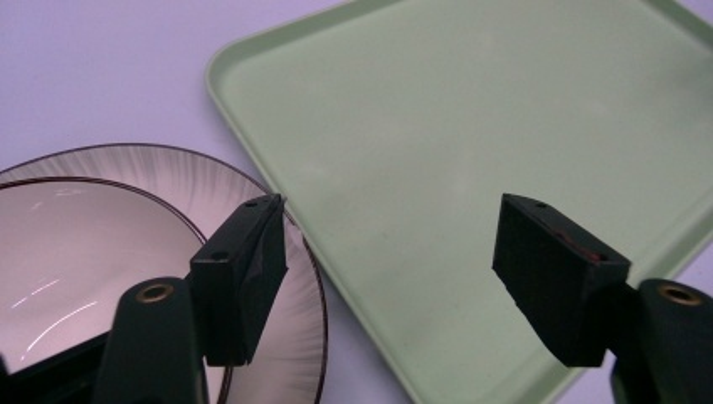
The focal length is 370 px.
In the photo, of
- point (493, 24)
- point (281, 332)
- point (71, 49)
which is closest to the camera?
point (281, 332)

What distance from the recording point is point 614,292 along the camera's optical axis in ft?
0.228

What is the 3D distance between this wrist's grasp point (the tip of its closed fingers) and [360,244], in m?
0.084

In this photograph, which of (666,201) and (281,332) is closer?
(281,332)

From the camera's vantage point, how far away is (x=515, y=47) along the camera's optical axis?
0.282 m

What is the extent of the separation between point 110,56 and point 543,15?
0.330m

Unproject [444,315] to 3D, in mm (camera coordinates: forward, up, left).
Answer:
(185, -57, -45)

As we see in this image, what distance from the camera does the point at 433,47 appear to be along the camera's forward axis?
0.888ft

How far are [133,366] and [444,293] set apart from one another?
0.160 m

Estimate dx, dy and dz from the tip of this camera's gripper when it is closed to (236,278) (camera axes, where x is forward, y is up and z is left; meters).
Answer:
(-0.044, -0.007, 0.033)

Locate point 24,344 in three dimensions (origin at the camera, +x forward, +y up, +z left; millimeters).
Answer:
(156, -61, 143)

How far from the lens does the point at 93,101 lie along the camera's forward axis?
21.6cm

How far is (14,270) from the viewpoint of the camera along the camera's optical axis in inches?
6.35

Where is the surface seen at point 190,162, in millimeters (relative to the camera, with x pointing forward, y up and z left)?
(180, 20, 82)

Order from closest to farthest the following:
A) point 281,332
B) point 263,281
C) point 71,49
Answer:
point 263,281 → point 281,332 → point 71,49

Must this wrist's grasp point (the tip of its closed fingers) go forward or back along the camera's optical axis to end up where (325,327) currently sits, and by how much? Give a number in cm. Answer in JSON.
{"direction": "forward", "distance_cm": 3.6}

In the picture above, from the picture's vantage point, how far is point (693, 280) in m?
0.211

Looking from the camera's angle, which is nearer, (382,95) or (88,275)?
(88,275)

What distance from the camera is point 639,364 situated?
59mm

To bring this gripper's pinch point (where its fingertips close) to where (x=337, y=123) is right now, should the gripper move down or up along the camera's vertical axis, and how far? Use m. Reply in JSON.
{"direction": "up", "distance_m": 0.057}

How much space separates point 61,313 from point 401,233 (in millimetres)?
165

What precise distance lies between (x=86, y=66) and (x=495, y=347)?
289 millimetres

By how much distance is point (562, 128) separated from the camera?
250 millimetres

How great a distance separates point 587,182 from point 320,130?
0.568ft

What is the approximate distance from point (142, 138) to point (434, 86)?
0.189 meters

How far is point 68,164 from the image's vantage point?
171 millimetres

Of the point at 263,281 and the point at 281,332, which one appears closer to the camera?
the point at 263,281
